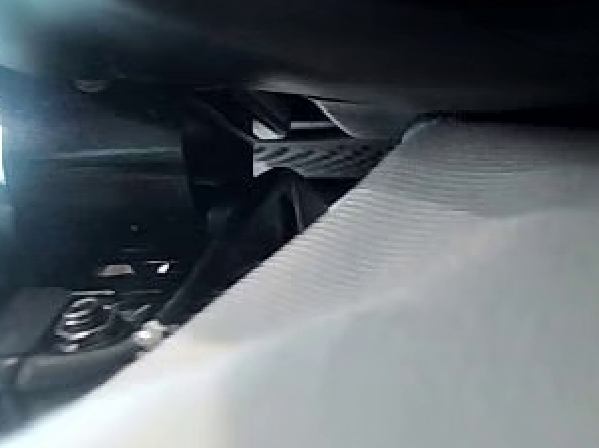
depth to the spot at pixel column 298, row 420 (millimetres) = 33
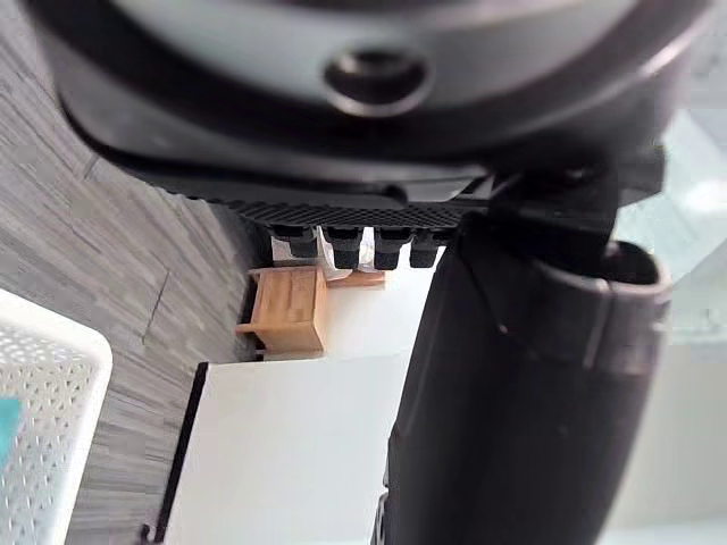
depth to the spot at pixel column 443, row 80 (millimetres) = 43
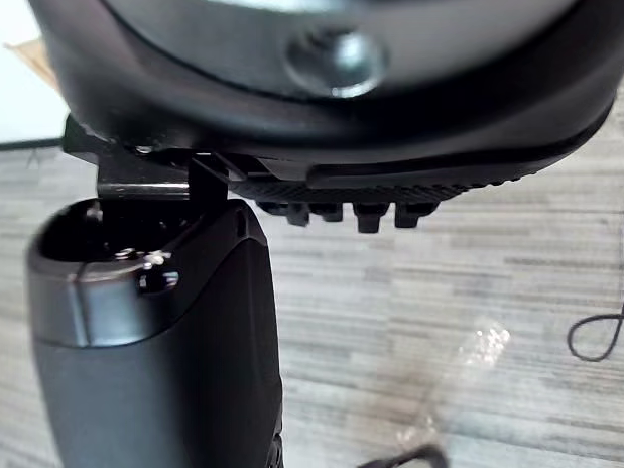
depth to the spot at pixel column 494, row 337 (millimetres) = 566
